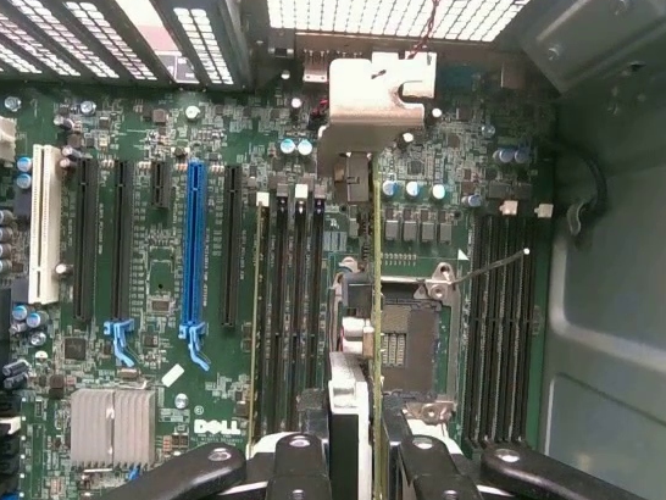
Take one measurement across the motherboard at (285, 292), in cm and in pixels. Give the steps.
Actual span ≈ 30.6 cm
Endpoints: (15, 305), (545, 281)
Apparent span = √((545 − 15)² + (305 − 281)²) = 531 px
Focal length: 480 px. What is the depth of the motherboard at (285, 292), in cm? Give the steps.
Depth = focal length × actual span ÷ apparent span = 480 × 30.6 ÷ 531 = 27.7 cm
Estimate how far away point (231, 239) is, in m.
0.265
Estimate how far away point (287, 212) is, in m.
0.270
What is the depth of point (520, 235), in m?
0.281
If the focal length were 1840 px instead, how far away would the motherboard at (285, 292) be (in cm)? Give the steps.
Depth = focal length × actual span ÷ apparent span = 1840 × 30.6 ÷ 531 = 106.0 cm
